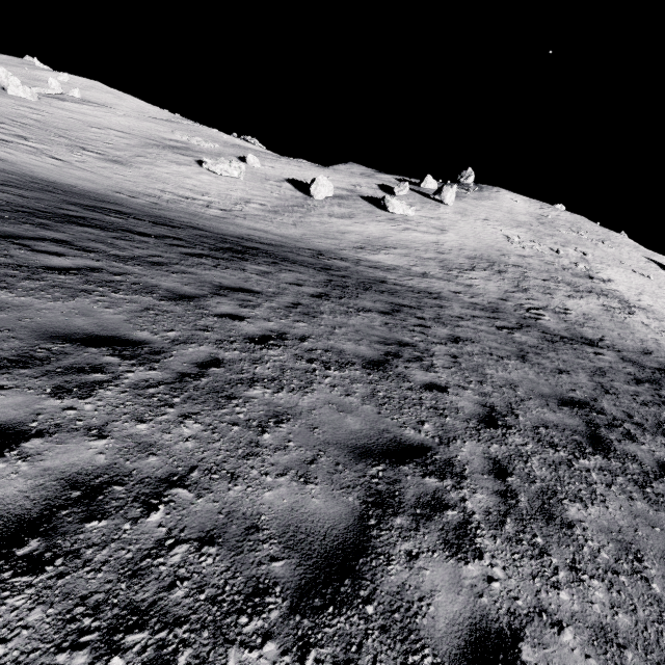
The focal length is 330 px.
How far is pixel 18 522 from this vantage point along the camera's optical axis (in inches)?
86.8

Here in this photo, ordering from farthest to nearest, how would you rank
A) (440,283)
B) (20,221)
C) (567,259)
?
(567,259), (440,283), (20,221)

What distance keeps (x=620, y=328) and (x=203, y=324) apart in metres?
22.3

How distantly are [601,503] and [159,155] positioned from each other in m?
36.7

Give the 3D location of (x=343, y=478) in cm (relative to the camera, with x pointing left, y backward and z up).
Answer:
(-11, -339, -149)

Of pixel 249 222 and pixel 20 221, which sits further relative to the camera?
pixel 249 222

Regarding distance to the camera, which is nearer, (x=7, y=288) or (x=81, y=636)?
(x=81, y=636)

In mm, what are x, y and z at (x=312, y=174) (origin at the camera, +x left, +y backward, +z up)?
(2468, -40500, 19301)

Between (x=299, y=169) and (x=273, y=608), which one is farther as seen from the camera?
(x=299, y=169)

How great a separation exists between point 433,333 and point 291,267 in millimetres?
5953

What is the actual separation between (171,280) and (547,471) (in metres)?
7.90

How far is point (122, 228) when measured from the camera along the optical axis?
10.9 meters

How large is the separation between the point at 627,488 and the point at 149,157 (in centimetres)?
3596

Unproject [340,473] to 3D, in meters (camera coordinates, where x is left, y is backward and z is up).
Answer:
(-0.08, -3.45, -1.46)

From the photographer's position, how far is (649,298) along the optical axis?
1299 inches

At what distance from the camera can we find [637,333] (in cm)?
1855

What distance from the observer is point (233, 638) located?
1.97m

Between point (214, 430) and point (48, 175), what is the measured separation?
21673mm

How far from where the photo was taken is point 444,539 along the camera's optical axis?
3047 millimetres

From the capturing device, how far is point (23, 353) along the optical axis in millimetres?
3764

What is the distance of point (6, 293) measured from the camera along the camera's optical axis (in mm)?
4906

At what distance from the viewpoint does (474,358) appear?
8.38m

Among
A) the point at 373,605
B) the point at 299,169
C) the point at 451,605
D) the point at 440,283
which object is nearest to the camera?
the point at 373,605
